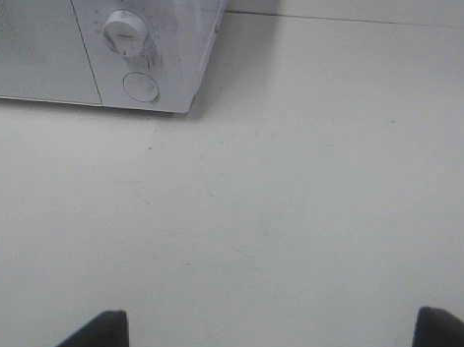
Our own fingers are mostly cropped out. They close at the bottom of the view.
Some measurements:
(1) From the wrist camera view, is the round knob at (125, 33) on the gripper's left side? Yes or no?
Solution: yes
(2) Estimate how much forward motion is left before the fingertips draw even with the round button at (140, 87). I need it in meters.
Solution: The round button at (140, 87) is 0.417 m ahead.
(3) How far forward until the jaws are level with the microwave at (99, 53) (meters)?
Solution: That'd be 0.402 m.
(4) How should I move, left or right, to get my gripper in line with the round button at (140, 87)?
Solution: The round button at (140, 87)? left.
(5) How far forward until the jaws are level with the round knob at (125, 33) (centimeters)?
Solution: It's 36.9 cm.
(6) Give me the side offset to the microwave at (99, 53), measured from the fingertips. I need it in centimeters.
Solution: That's 15.7 cm to the left.
